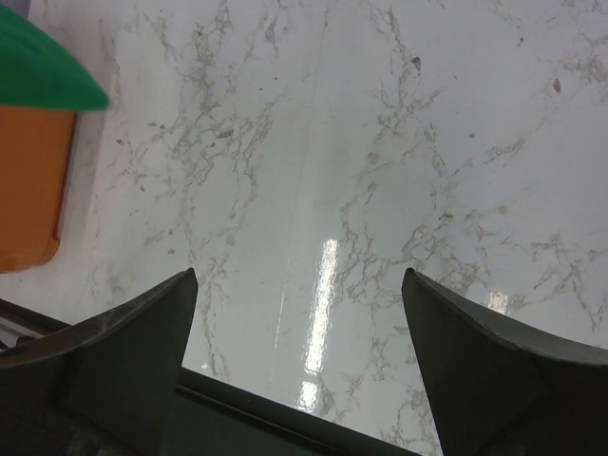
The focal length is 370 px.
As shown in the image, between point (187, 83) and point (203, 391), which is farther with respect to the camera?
point (187, 83)

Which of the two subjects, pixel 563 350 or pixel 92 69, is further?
pixel 92 69

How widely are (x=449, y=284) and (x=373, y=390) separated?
131 millimetres

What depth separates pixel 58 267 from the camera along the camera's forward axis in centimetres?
57.2

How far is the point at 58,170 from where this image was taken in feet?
1.830

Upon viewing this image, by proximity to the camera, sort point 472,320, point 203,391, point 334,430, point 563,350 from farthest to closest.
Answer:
point 203,391 → point 334,430 → point 472,320 → point 563,350

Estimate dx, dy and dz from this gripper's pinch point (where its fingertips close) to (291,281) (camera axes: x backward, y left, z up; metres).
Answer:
(-0.268, 0.011, -0.038)

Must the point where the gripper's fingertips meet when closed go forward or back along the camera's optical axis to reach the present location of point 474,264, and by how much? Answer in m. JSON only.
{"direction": "forward", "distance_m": 0.196}

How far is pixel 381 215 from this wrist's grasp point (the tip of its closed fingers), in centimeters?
25.1

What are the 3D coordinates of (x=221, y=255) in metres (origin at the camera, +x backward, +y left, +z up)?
(-0.456, 0.099, -0.032)

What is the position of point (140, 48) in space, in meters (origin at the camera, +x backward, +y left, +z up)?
(-0.542, 0.239, 0.265)

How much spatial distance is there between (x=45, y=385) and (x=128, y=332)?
0.099 ft

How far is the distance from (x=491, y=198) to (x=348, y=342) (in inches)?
7.86

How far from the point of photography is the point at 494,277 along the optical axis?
0.338 metres

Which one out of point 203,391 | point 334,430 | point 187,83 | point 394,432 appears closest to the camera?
point 394,432

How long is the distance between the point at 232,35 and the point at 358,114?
0.212 meters

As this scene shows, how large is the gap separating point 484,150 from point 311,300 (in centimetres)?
23.1

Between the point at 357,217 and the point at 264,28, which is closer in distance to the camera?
the point at 357,217

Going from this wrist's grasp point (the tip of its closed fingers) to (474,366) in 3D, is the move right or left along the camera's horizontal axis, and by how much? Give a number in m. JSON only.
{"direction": "right", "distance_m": 0.044}

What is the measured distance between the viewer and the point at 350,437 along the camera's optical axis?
378 millimetres

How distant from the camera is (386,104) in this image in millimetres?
391

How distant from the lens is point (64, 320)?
55.7cm

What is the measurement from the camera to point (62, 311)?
56.1 centimetres

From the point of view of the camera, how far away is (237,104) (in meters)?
0.466

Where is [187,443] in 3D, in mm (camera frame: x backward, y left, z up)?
(-450, 140, -262)

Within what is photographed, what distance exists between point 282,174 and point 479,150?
208 mm

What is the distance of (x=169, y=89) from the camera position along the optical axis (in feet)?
1.682
